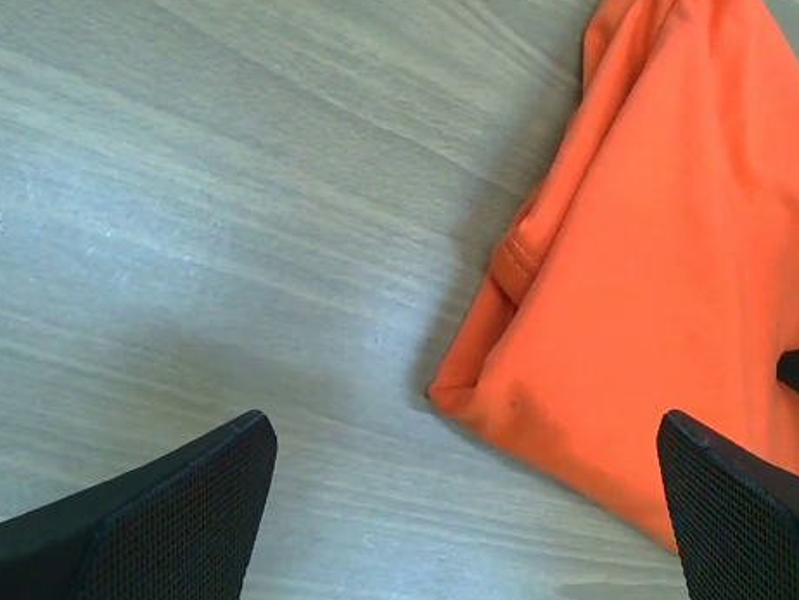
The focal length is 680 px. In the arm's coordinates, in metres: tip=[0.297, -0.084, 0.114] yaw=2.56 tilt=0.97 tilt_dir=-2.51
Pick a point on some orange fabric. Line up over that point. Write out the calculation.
Orange fabric: at (706, 232)
Spot straight below the gripper: (342, 400)
Gap right in the image ≈ 0.140 m
Gap up in the image ≈ 0.064 m
Image right, in the arm's axes = (cos(yaw), sin(yaw)) = (cos(2.56), sin(2.56)) = (-0.836, 0.549)
Image up, in the arm's axes = (-sin(yaw), cos(yaw)) = (-0.549, -0.836)
Move = gap right × image right + gap up × image up = 0.140 × (-0.836, 0.549) + 0.064 × (-0.549, -0.836) = (-0.152, 0.023) m
New position = tip + move = (0.297, -0.084) + (-0.152, 0.023) = (0.145, -0.061) m
Distance to move = √((-0.152)² + 0.023²) = 0.154 m
Already lined up (within 0.02 m)? 0.154 ≥ 0.02, so no
